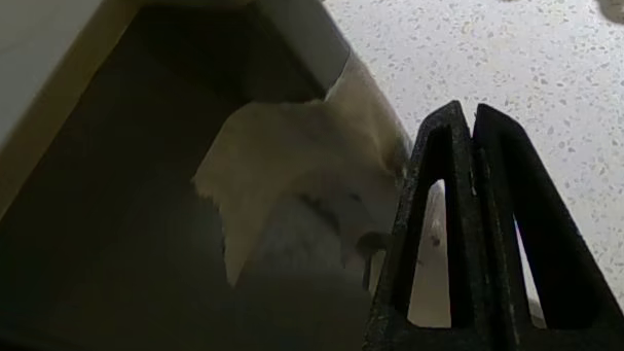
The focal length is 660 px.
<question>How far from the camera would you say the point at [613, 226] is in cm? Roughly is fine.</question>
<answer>35 centimeters.</answer>
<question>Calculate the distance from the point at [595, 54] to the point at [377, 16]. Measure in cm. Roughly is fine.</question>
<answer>17 centimeters.</answer>
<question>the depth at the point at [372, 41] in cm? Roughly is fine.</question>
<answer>49 centimeters.</answer>
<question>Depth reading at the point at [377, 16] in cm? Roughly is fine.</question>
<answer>50 centimeters.</answer>
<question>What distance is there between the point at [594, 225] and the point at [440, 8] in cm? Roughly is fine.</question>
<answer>20 centimeters.</answer>
